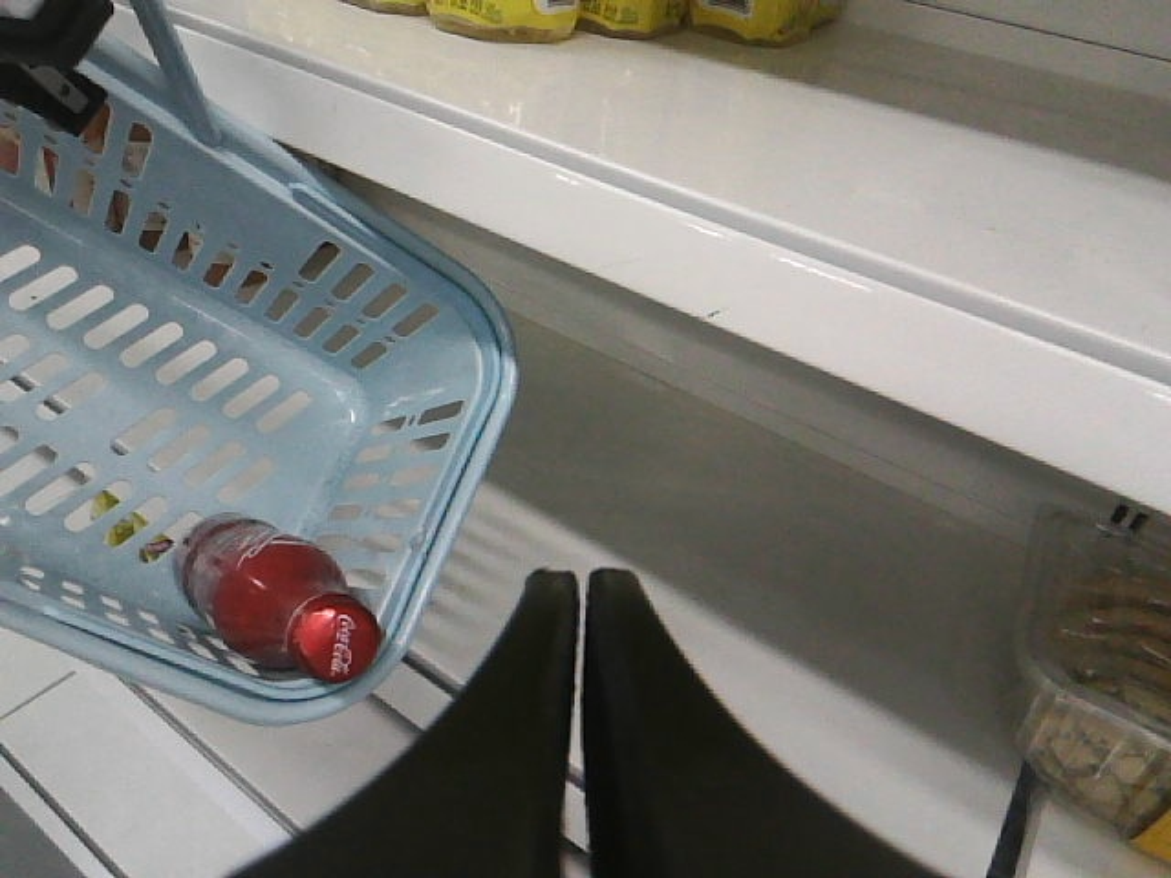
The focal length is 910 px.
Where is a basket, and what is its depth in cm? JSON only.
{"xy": [110, 366], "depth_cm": 43.0}
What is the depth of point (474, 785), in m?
0.070
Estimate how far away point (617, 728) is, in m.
0.082
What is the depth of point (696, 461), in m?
0.665
